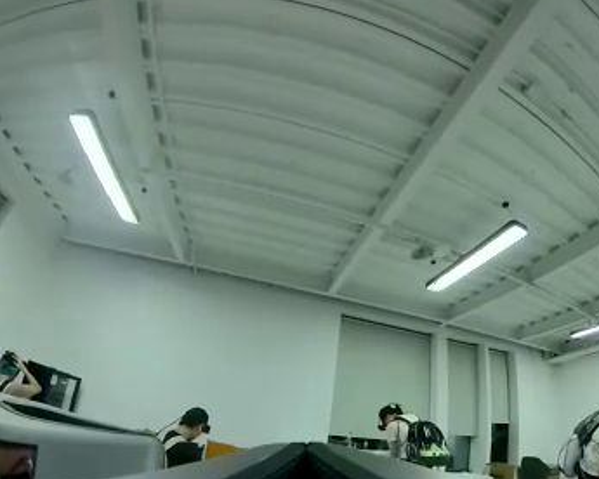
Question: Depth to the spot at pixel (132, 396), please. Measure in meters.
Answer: Relative to the camera, the spot at pixel (132, 396) sits at a depth of 2.218 m.

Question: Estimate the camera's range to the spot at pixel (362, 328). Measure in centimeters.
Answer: In camera coordinates, the spot at pixel (362, 328) has a depth of 326.3 cm.

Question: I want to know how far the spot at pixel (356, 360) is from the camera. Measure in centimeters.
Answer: Relative to the camera, the spot at pixel (356, 360) sits at a depth of 300.2 cm.

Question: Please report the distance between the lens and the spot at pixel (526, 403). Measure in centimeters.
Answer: The estimated depth of the spot at pixel (526, 403) from the camera is 280.0 cm.

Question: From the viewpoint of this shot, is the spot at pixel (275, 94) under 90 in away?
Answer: yes

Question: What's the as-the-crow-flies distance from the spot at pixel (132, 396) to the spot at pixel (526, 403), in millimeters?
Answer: Measured point to point, the spot at pixel (132, 396) and the spot at pixel (526, 403) are 5675 mm apart.

